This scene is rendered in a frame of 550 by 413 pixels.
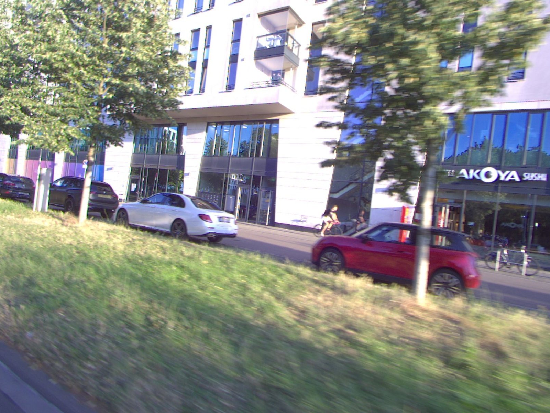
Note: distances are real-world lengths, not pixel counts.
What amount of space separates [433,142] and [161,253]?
6127 mm

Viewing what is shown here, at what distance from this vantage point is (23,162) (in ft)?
142

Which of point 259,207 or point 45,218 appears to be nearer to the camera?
point 45,218

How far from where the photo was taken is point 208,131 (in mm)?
26887

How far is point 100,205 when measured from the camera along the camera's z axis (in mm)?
15096

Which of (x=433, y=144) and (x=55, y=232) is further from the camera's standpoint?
(x=55, y=232)

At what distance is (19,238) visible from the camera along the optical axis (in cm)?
796

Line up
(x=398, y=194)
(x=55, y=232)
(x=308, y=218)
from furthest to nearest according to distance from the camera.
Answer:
(x=308, y=218) → (x=55, y=232) → (x=398, y=194)

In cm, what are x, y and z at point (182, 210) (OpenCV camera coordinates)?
(-290, 12, 1080)

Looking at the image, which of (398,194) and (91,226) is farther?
(91,226)

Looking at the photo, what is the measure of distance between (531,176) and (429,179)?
44.2 feet

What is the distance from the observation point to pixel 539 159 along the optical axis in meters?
14.9

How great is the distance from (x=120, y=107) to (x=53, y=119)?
1.81m

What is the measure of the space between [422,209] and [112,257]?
5.90 metres

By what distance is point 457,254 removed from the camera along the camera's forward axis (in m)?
6.70

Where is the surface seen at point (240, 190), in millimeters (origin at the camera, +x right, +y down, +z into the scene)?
(-2957, -1319, 29200)

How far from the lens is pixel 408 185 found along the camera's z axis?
227 inches

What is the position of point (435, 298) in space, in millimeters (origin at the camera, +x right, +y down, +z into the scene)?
(3250, 1781, 6695)

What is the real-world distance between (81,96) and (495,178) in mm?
17103

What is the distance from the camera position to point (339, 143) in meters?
5.63

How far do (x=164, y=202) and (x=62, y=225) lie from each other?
307 centimetres

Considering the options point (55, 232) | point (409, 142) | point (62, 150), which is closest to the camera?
point (409, 142)

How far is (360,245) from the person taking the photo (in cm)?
770
